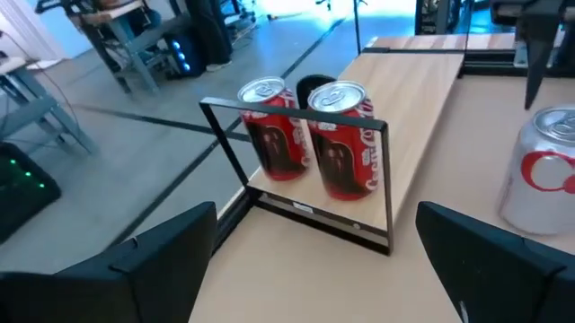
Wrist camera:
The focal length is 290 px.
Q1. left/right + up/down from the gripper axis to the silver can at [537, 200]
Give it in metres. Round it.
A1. Shift 0.22 metres to the right and 0.07 metres down.

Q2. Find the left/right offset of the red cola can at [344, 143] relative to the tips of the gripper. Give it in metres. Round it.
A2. Something like 0.04 metres to the right.

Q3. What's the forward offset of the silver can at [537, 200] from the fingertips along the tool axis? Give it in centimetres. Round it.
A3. About 14 centimetres along the axis.

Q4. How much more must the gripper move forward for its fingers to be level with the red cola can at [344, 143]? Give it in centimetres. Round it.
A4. Roughly 16 centimetres ahead of the tips.

